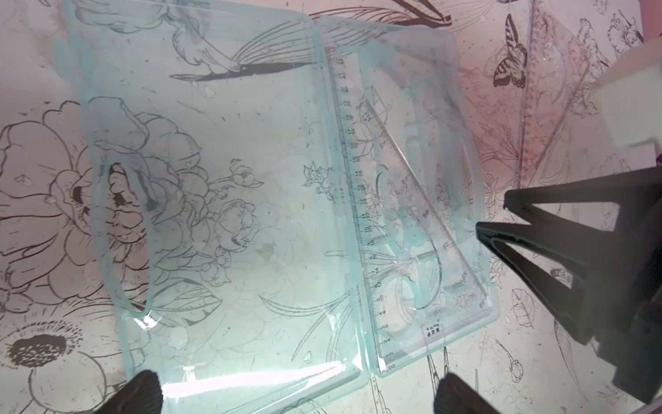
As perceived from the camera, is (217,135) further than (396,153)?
No

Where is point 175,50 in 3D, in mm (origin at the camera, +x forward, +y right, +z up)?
(181, -97, 91)

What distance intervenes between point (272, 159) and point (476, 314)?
23.3cm

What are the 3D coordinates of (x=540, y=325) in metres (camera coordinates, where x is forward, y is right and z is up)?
(0.344, 0.222, -0.120)

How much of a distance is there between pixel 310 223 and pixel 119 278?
12.1cm

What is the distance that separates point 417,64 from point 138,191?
25.0 centimetres

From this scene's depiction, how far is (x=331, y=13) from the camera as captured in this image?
9.59 inches

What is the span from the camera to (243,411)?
181 millimetres

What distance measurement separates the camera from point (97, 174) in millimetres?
154

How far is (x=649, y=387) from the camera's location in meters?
0.150

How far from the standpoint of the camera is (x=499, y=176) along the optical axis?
1.088 feet

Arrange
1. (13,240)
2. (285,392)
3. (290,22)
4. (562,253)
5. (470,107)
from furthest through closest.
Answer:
(470,107)
(290,22)
(285,392)
(562,253)
(13,240)

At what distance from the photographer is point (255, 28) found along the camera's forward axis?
0.210m

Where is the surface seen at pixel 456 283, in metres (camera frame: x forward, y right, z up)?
(0.285, 0.112, -0.066)

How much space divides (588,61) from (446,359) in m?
0.433

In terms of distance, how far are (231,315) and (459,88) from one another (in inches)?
11.24

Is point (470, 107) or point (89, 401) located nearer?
point (89, 401)

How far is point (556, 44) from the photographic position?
41.3 cm

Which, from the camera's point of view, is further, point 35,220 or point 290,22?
point 290,22

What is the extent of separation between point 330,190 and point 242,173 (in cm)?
6.6

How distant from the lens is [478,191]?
1.024 ft

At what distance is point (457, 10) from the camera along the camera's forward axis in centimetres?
32.2

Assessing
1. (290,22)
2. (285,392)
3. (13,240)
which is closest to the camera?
(13,240)
